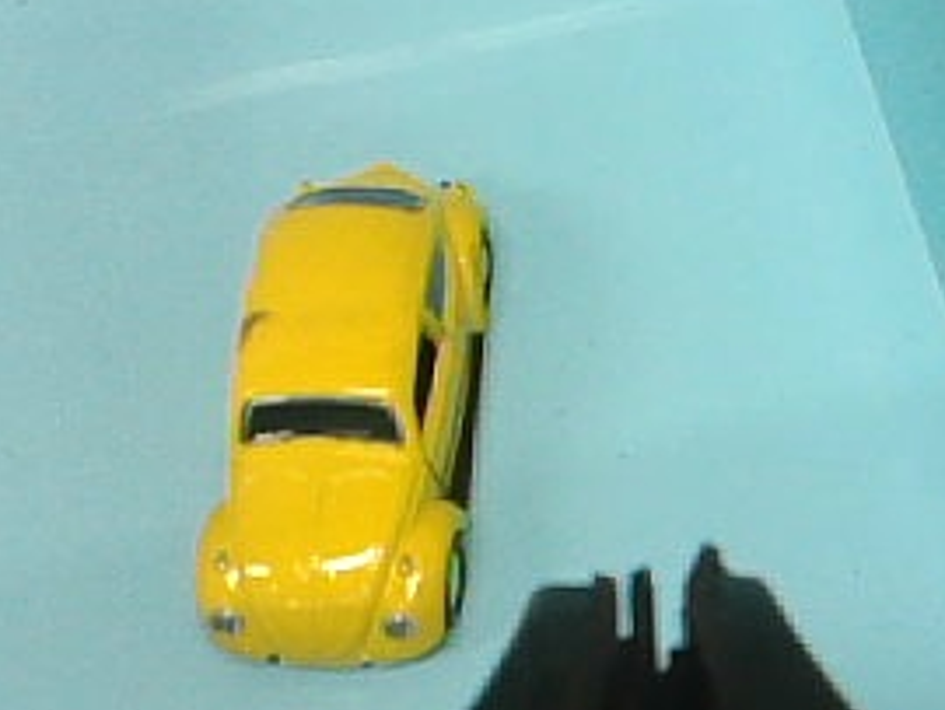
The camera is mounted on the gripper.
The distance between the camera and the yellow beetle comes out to 307 millimetres.
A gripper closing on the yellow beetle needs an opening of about 47 millimetres.
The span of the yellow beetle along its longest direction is 94 millimetres.
